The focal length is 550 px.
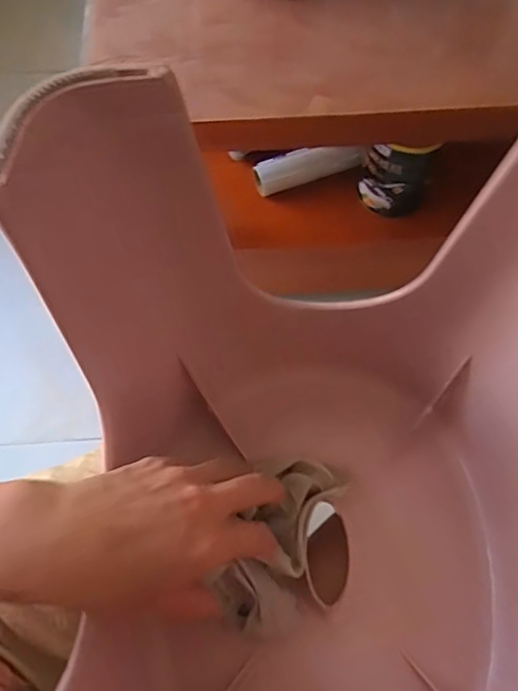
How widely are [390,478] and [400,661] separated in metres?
0.12

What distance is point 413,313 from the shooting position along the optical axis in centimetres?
41.1

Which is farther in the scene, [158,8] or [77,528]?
[158,8]

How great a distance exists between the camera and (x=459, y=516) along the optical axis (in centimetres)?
39.9

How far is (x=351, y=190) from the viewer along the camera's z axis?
776 mm

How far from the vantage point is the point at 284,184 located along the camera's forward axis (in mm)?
787

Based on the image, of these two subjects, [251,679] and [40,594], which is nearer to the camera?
[40,594]

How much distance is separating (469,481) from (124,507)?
10.19 inches

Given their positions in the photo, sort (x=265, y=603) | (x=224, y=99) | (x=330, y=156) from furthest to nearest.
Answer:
(x=330, y=156) → (x=224, y=99) → (x=265, y=603)

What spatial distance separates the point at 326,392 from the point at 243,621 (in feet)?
0.58

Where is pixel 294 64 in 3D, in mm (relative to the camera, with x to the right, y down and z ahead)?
(39, -286, 539)

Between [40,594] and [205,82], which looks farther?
[205,82]

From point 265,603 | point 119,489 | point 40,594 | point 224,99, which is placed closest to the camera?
point 40,594

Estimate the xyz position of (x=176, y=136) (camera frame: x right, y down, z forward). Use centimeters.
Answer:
(-3.7, -9.9, 25.6)

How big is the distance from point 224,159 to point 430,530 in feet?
1.90

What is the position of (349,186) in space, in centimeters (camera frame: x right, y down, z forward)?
(13.4, -23.3, 77.9)

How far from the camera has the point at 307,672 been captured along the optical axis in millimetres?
371

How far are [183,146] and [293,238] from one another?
533 mm

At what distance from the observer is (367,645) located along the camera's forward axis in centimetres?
37.6

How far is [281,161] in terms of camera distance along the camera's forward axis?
0.78 meters

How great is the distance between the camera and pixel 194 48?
553 mm

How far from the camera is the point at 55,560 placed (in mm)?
250

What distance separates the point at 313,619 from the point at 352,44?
0.55m
